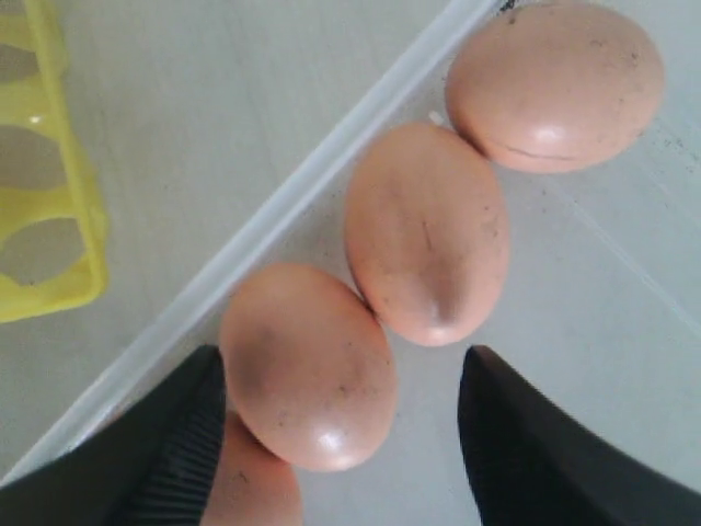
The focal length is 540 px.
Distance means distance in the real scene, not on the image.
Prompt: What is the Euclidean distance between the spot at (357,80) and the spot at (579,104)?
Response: 0.068 m

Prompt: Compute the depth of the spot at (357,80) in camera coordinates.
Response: 0.167 m

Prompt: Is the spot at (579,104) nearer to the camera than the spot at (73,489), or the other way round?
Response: the spot at (73,489)

